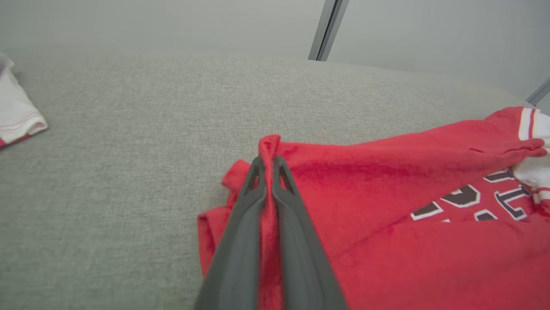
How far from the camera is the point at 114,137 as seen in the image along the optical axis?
158mm

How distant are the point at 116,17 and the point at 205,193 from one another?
2.010 ft

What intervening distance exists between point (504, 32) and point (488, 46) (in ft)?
0.187

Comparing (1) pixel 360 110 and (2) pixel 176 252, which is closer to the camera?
(2) pixel 176 252

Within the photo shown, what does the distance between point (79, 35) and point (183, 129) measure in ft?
2.003

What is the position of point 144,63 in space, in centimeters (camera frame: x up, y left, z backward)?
(10.3, 15.6, -24.9)

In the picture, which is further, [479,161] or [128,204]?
[479,161]

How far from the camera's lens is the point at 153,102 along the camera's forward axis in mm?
195

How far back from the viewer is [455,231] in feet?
0.479

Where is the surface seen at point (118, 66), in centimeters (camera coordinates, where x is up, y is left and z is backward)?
(9.5, 17.8, -23.5)

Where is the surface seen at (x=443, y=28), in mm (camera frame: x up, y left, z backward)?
(376, -525, -632)

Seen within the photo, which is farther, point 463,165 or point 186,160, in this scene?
point 463,165

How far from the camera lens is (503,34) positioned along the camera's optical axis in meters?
0.656

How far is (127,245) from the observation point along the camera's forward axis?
0.111 meters

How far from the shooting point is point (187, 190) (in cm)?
13.8

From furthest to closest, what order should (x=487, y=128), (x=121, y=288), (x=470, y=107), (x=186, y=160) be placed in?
1. (x=470, y=107)
2. (x=487, y=128)
3. (x=186, y=160)
4. (x=121, y=288)

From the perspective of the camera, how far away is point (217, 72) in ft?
0.839

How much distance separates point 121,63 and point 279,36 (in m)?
0.452

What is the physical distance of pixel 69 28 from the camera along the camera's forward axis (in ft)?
1.641

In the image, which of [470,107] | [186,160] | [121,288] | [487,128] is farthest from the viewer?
[470,107]

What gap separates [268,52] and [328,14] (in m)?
0.190

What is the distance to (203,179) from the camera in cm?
14.6

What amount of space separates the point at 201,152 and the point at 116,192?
0.059 meters
